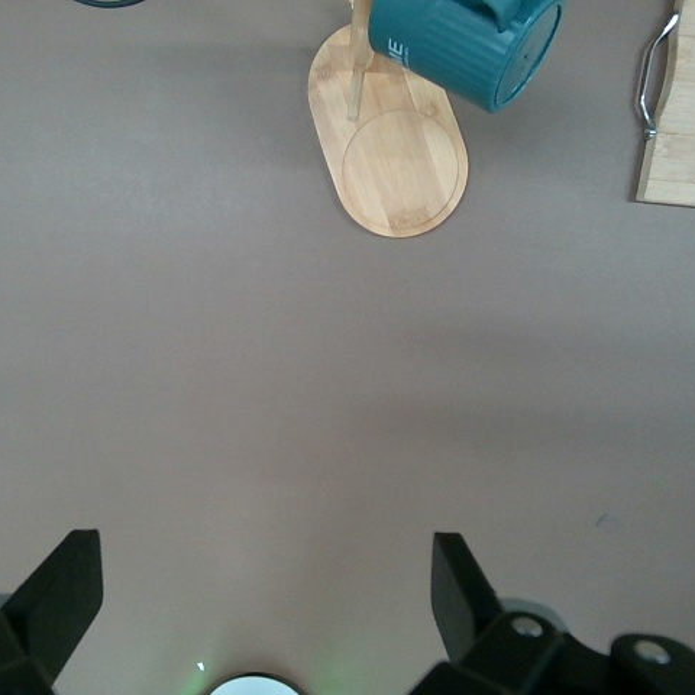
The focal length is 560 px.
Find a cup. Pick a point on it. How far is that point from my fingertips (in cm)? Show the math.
Where the fingertips would meet: pixel (266, 565), depth ≈ 16.4 cm
Cup: pixel (466, 45), depth ≈ 33.3 cm
Ahead = object depth − fingertip depth = 33.3 − 16.4 = 16.9 cm
Right of the fingertips ≈ 10.9 cm
Down from the fingertips ≈ -24.7 cm
Distance = √(ahead² + right² + down²) = √(16.9² + 10.9² + (-24.7)²) = 31.9 cm
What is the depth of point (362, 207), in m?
0.587
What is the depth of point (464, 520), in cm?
65.7
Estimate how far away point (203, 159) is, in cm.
59.5
